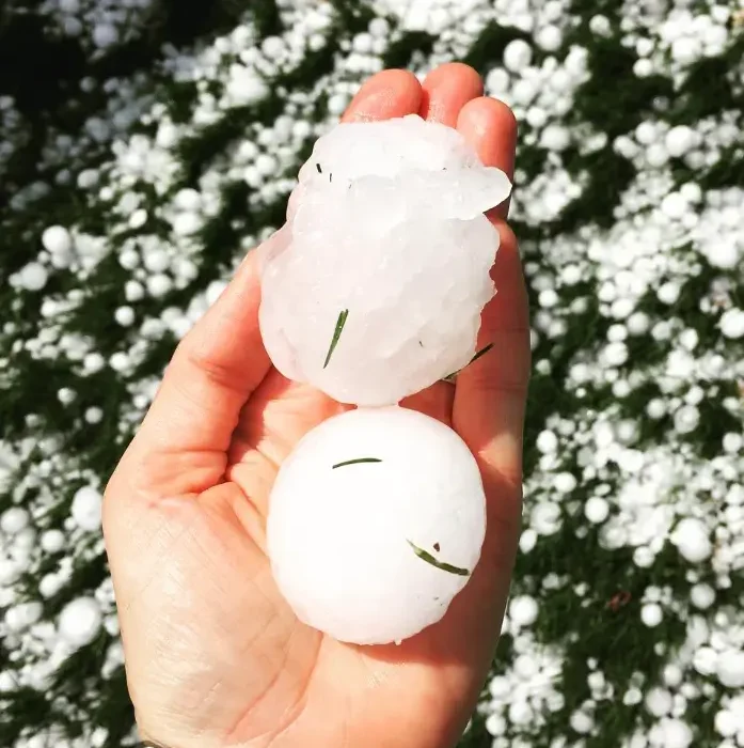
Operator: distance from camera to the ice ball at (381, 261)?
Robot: 292 millimetres.
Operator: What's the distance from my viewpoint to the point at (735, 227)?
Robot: 402 millimetres.
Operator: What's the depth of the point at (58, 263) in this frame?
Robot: 423 millimetres.
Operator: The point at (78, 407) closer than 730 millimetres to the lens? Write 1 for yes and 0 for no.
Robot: 1
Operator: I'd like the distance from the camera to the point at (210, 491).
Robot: 318 millimetres.
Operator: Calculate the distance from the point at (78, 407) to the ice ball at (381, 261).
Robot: 153 millimetres.
